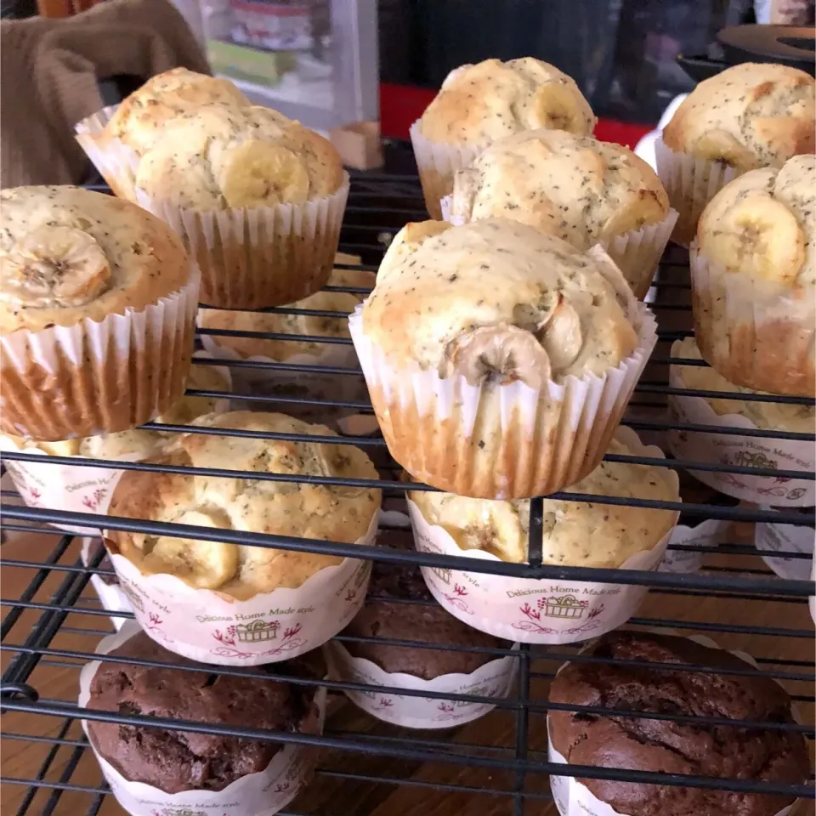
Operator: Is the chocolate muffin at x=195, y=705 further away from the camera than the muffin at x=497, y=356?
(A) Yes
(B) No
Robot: (A)
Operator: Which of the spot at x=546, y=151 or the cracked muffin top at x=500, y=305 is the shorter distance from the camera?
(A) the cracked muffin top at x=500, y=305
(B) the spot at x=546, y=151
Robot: (A)
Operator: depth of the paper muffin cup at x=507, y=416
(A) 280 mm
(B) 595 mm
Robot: (A)
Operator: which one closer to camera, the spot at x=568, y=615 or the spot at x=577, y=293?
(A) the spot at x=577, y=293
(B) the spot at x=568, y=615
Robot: (A)
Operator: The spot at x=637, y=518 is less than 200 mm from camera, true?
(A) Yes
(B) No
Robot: (B)
